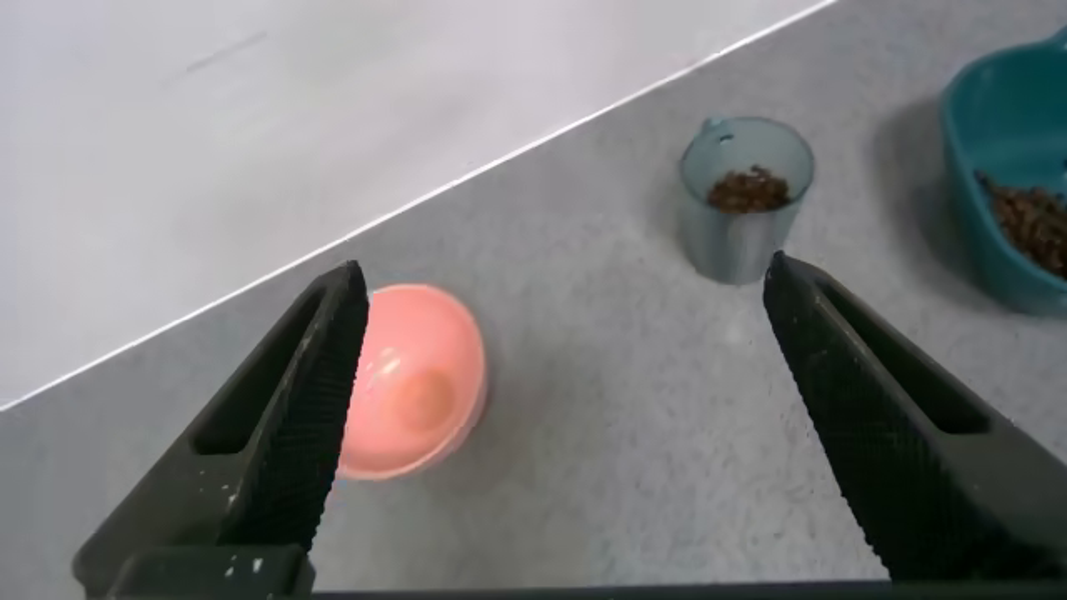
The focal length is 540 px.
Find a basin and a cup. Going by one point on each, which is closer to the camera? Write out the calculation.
Basin: pixel (1001, 190), depth ~ 40.6 cm
Cup: pixel (744, 217), depth ~ 33.9 cm
Comparison: 33.9 < 40.6
Answer: cup
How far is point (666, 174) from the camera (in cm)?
50.4
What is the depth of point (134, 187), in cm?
44.6
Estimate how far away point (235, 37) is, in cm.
39.0
